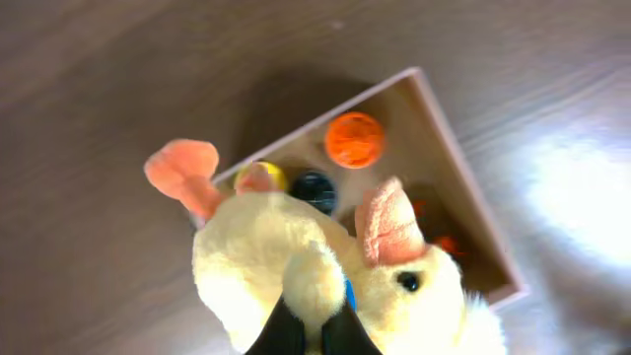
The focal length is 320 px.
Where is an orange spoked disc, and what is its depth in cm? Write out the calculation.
Pixel: (356, 137)
Edges: (325, 140), (384, 140)
Apparent size = 384 − 325 = 59 px
Physical size ≈ 5.4 cm
Distance from the camera = focal length × physical size ÷ apparent size = 320 × 5.4 ÷ 59 = 29.3 cm
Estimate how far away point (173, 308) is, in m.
0.355
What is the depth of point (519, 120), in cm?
31.4
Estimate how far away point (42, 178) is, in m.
0.335
